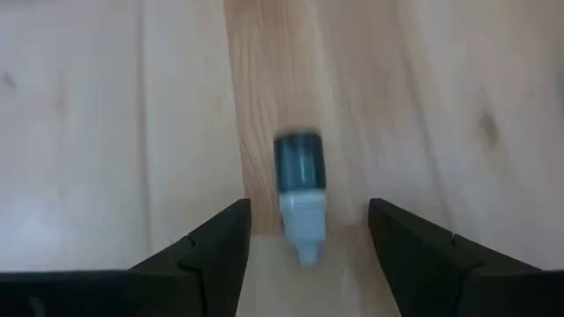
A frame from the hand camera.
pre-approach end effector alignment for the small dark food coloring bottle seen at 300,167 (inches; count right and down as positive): [-0.2, -0.7]
